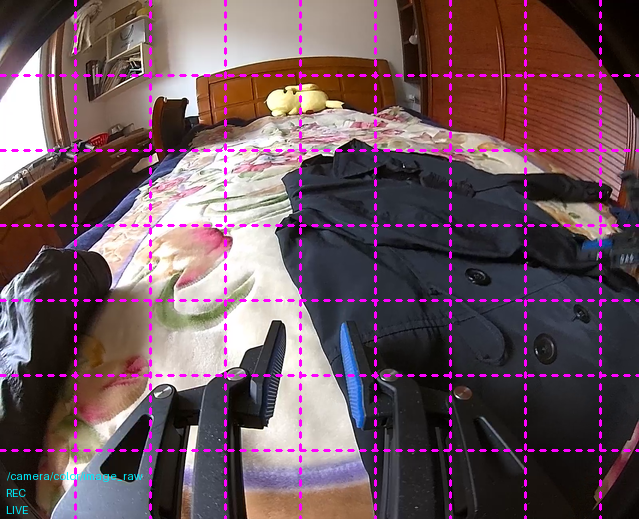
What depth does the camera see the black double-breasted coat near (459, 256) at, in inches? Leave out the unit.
8.5
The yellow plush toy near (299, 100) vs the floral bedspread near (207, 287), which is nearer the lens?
floral bedspread
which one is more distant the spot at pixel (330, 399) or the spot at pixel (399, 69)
spot at pixel (399, 69)
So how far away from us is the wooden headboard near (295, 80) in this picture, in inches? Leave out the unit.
51.3
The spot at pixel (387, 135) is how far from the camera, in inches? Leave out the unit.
30.9
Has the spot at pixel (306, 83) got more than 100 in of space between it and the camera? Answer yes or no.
no
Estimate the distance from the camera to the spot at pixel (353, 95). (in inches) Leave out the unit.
54.9
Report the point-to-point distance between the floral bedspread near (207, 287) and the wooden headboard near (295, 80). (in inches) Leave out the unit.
66.1
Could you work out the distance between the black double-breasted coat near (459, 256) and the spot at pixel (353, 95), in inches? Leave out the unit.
66.1
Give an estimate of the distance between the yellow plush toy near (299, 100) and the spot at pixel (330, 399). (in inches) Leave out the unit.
59.4
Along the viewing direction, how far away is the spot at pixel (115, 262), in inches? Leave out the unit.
10.9
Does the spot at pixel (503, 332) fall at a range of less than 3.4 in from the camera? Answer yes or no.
no
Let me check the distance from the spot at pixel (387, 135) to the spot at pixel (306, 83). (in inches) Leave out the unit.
38.7
